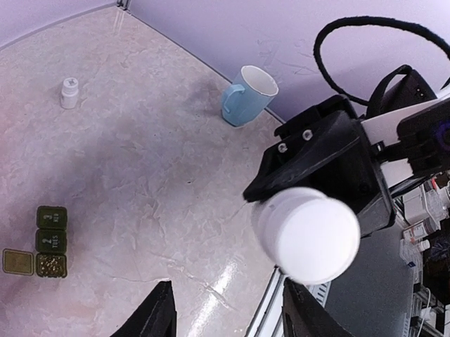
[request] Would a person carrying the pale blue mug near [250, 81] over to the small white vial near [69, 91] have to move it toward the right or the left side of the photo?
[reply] Left
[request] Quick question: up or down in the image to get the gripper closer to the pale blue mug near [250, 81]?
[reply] Up
